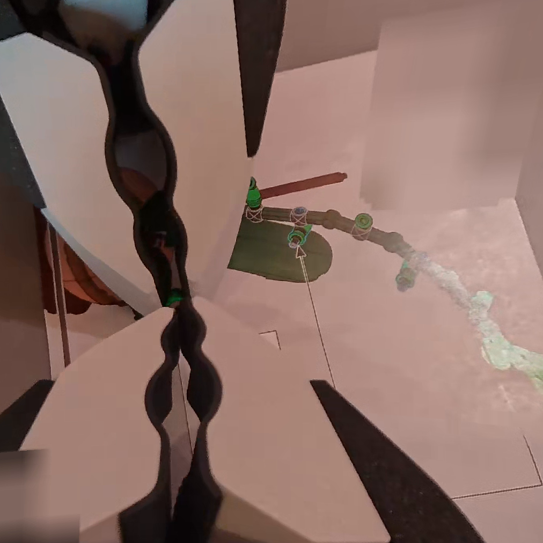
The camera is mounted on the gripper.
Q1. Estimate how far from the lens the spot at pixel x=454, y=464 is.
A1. 5.8 in

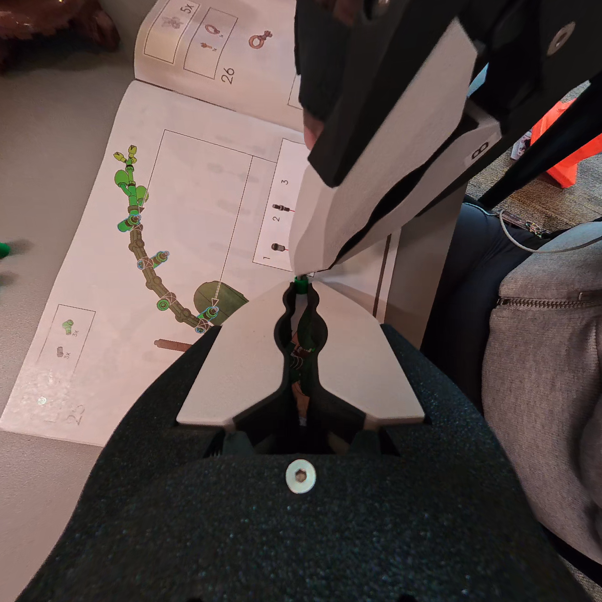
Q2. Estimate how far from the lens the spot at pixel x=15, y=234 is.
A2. 5.2 in

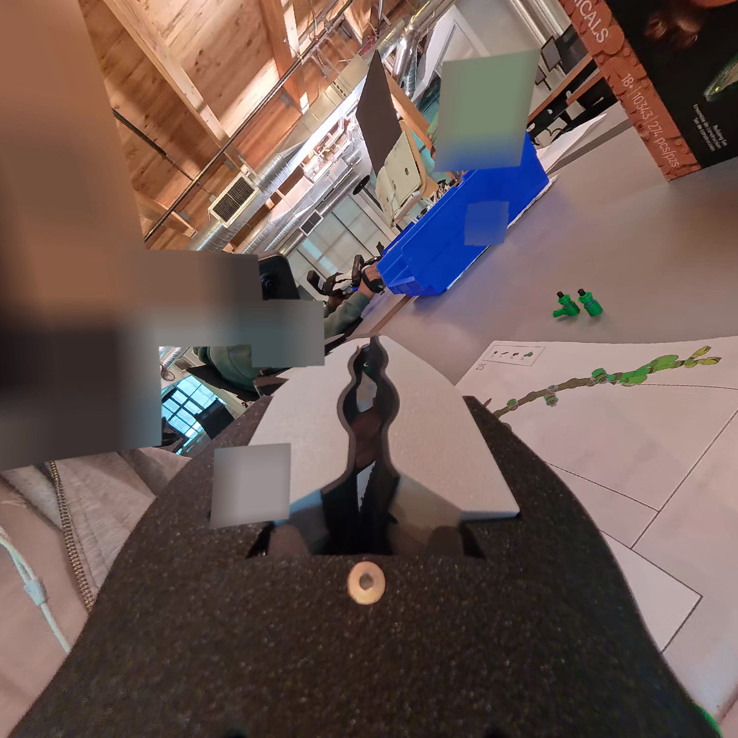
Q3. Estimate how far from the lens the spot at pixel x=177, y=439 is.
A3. 104.9 in

